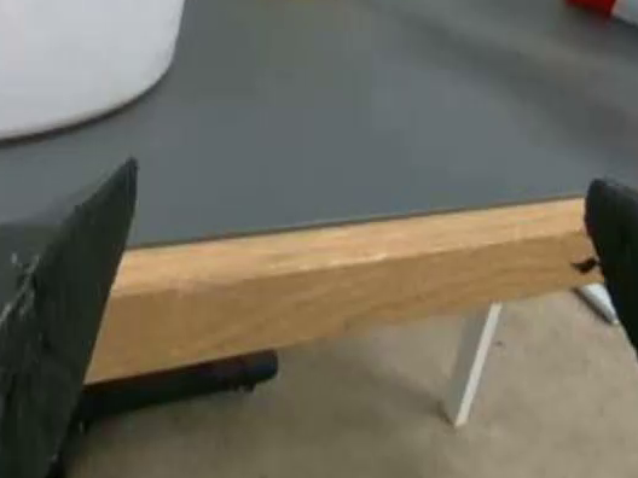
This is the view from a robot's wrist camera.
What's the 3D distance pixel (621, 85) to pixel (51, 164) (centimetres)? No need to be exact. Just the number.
35
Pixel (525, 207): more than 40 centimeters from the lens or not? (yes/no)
no
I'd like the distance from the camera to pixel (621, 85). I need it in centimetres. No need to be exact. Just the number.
38
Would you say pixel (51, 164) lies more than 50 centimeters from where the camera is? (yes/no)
no
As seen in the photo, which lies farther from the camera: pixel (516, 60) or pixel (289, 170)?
pixel (516, 60)
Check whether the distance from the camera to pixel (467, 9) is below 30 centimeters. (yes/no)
no
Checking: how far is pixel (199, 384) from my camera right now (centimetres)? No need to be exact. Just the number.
125
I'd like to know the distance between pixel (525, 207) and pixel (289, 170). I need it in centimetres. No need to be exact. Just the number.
9
